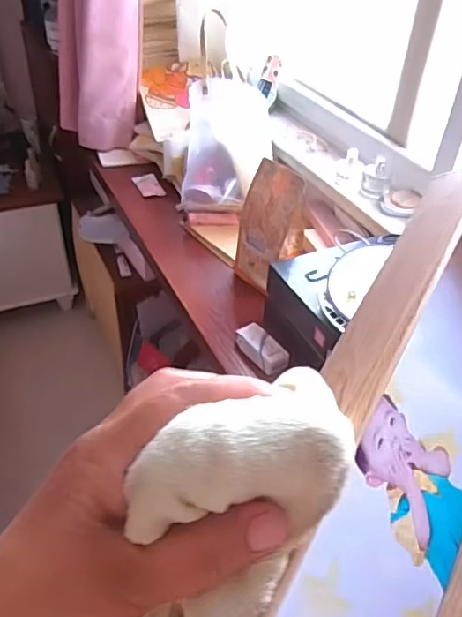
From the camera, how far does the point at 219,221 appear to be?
3.740ft

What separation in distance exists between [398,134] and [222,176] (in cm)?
36.2

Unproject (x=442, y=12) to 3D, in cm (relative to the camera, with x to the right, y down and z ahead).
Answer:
(34.4, -48.2, 86.3)

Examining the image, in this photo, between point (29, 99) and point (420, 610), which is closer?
point (420, 610)

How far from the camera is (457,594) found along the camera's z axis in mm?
315

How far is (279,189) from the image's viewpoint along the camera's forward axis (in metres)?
0.919

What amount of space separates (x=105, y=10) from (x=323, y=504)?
1.298m

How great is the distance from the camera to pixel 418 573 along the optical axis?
30.2 cm

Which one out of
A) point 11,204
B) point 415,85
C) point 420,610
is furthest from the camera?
point 11,204

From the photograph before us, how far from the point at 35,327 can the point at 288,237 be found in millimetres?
1506

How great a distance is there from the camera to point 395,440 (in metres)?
0.301

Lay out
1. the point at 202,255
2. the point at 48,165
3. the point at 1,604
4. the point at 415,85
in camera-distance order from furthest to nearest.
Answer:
1. the point at 48,165
2. the point at 202,255
3. the point at 415,85
4. the point at 1,604

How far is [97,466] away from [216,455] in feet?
0.156

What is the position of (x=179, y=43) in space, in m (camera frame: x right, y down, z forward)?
(-0.134, -0.689, 1.379)

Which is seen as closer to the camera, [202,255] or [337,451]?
[337,451]

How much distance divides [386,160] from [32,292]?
144.6 cm

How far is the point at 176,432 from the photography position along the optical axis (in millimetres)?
189

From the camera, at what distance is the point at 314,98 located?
4.025ft

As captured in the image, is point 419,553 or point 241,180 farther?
point 241,180

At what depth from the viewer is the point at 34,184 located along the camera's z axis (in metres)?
1.787

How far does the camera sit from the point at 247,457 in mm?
184

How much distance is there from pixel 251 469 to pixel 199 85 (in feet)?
3.356

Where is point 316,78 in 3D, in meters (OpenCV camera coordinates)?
(0.195, -0.529, 1.220)
